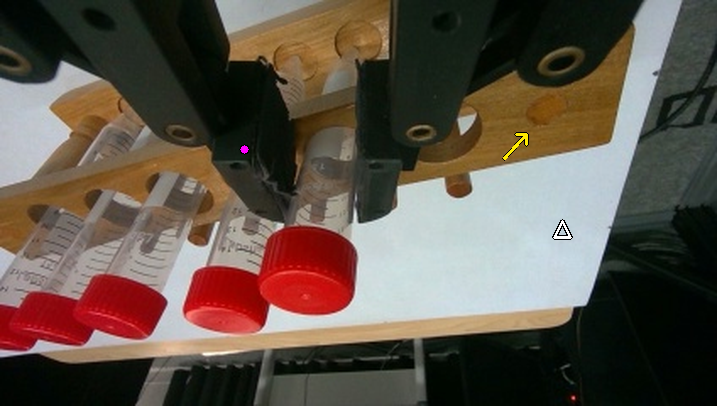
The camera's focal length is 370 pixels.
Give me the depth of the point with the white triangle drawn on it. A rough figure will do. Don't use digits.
twenty-seven centimetres
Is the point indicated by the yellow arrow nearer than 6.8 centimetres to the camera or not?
no
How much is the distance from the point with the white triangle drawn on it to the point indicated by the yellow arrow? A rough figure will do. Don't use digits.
twenty centimetres
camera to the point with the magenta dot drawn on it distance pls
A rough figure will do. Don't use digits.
seven centimetres
